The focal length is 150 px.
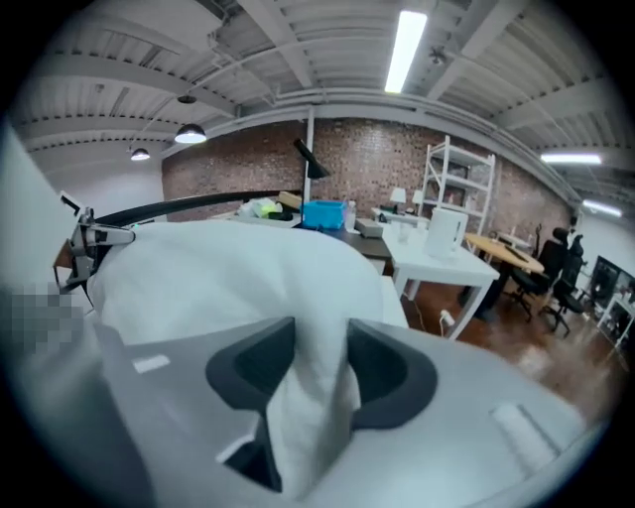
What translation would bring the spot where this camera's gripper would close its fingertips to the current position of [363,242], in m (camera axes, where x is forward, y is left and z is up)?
(0.687, -0.249, 0.080)

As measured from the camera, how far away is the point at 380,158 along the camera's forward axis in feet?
7.578

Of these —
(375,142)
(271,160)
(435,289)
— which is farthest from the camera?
(271,160)

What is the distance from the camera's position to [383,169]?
2363mm

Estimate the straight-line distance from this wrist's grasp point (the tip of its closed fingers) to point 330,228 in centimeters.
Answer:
93.7

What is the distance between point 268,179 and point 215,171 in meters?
1.665

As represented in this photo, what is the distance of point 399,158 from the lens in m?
2.224

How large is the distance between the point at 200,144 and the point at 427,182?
17.987 ft

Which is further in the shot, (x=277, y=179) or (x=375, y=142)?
(x=277, y=179)

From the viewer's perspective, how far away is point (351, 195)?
265.9 cm

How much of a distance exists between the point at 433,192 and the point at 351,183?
1.520 metres

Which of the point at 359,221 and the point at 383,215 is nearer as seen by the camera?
the point at 359,221

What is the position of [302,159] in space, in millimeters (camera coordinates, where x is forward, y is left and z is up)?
(2639, 330, 1707)

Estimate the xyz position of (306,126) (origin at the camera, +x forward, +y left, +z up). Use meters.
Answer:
(2.395, 0.251, 2.314)

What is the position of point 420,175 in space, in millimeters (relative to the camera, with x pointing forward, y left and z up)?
(2225, -1806, 1296)

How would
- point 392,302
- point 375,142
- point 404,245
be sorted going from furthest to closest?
point 375,142, point 404,245, point 392,302

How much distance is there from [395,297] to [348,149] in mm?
2788

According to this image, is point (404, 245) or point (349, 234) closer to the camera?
point (404, 245)

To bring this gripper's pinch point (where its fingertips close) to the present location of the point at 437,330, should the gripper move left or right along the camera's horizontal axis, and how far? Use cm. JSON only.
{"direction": "right", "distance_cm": 107.0}

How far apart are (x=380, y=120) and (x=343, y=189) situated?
144.6 cm

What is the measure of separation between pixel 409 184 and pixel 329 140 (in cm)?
164.4

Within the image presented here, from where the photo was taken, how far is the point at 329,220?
1.013 m

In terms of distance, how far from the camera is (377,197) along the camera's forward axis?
100.67 inches

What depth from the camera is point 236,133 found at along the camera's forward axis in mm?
2697

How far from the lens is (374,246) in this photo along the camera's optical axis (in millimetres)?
749

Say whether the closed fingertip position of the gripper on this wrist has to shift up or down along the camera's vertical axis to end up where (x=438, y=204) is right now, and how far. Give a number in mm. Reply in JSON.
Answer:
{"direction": "up", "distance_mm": 672}

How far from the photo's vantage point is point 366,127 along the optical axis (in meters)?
2.170
